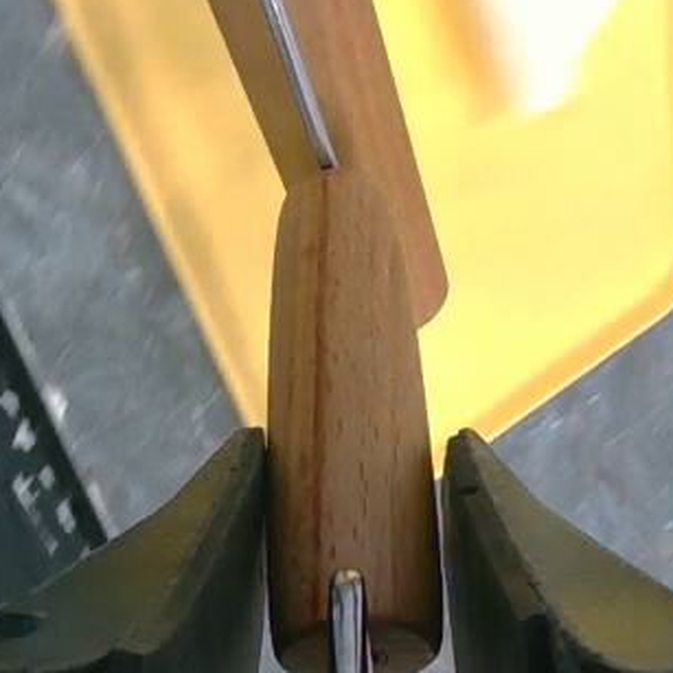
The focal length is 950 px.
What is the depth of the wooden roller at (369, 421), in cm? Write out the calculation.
Actual size ≈ 2.3 cm
Edge pixels: (269, 427), (426, 419)
Size in pixels = √((426 - 269)² + (427 - 419)²) = 157 px
Distance = focal length × actual size / size in pixels = 950 × 2.3 / 157 = 13.9 cm
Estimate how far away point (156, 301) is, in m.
0.299
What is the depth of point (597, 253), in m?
0.397
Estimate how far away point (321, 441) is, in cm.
13.4
